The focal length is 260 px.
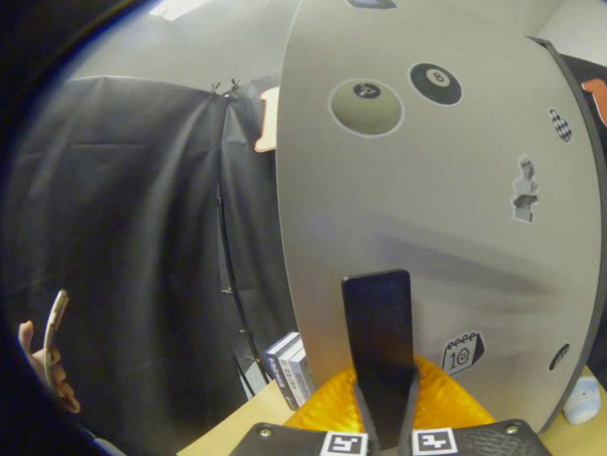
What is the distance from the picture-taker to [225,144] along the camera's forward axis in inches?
39.03

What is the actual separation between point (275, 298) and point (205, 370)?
0.48 meters

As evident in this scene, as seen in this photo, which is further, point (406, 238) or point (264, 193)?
point (264, 193)

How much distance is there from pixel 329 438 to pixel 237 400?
46.53 inches

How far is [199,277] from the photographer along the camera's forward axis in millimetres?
902

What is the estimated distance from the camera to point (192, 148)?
90.9 cm

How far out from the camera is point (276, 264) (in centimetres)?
87.3

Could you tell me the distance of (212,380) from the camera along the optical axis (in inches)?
34.36

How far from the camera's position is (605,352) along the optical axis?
33.0 centimetres

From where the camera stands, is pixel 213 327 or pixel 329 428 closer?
pixel 329 428

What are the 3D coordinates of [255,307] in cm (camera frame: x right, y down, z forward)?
(-19.0, 31.6, 91.8)

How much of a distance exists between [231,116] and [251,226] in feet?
1.85

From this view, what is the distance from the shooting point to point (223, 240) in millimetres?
950

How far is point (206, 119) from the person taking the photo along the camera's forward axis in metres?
0.96

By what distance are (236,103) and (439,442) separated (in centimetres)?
123.5

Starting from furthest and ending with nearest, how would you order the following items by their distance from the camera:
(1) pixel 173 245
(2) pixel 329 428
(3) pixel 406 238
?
(1) pixel 173 245, (3) pixel 406 238, (2) pixel 329 428

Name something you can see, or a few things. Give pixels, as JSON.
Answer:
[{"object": "grey cabinet door", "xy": [434, 201]}, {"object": "desk", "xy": [595, 449]}]

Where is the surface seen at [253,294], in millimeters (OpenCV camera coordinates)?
(-190, 261, 918)
